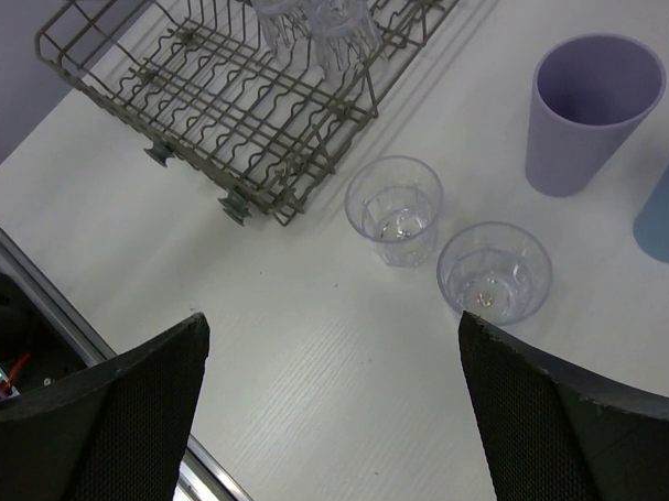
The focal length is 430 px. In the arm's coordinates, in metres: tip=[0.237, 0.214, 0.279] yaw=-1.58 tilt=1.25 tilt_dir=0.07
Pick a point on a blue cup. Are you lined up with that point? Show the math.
Blue cup: pixel (664, 220)
Spot straight below the gripper: (403, 393)
Error right in the picture ≈ 0.216 m
Error up in the picture ≈ 0.118 m
Picture right, in the arm's axes = (cos(yaw), sin(yaw)) = (cos(-1.58), sin(-1.58)) = (-0.009, -1.000)
Picture up, in the arm's axes = (-sin(yaw), cos(yaw)) = (1.000, -0.009)
Move = error right · picture right + error up · picture up = 0.216 · (-0.009, -1.000) + 0.118 · (1.000, -0.009) = (0.116, -0.217) m
New position = tip + move = (0.237, 0.214) + (0.116, -0.217) = (0.353, -0.003) m
Distance to move = √(0.116² + (-0.217)²) = 0.246 m
Lined up (within 0.02 m)? 0.246 ≥ 0.02, so no
